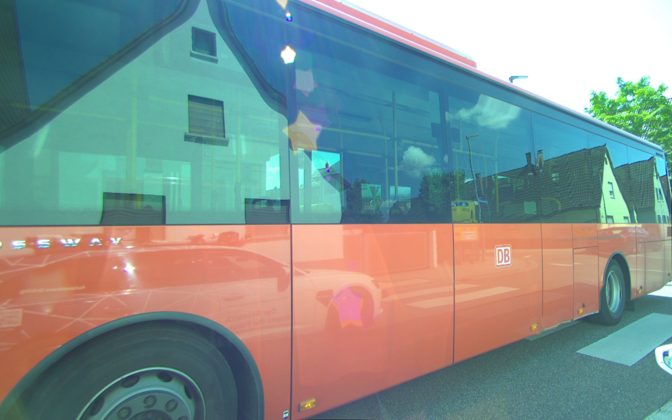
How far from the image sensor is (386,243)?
8.23ft

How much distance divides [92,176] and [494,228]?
3162 millimetres

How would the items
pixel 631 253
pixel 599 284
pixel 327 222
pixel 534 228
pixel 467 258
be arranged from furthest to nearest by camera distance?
1. pixel 631 253
2. pixel 599 284
3. pixel 534 228
4. pixel 467 258
5. pixel 327 222

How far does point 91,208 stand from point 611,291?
6628mm

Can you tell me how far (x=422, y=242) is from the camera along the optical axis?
8.95 feet

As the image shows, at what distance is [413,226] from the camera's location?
105 inches

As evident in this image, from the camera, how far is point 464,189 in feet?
10.0

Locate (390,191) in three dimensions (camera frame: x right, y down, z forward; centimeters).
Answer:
(39, -15, 259)

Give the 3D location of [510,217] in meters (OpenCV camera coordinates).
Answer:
(1.71, 0.05, 3.43)

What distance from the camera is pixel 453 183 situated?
2906 mm

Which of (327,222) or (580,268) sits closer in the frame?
(327,222)

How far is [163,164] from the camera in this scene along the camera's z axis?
1735 millimetres

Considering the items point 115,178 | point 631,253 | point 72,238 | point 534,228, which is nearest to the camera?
point 72,238

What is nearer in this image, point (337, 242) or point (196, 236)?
point (196, 236)

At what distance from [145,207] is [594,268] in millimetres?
5347

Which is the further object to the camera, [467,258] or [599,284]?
[599,284]

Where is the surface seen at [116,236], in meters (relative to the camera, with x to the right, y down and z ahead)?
(-0.98, 0.10, 1.52)

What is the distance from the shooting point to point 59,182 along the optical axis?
1.53 meters

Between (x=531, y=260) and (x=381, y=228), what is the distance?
218 cm

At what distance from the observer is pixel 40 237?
4.65 ft

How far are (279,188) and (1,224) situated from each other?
1207 mm

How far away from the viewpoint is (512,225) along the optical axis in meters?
3.51

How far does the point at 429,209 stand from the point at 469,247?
0.55 m
